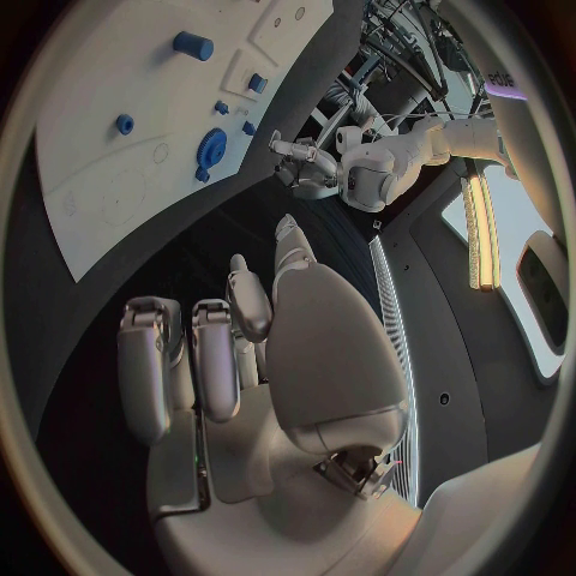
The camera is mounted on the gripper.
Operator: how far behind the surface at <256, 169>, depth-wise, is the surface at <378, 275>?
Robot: 1.569 m
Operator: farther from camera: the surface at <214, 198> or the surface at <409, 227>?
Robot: the surface at <409, 227>
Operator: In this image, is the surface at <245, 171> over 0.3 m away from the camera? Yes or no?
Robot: yes
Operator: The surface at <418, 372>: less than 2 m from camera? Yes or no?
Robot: yes
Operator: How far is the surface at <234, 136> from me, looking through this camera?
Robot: 0.257 m
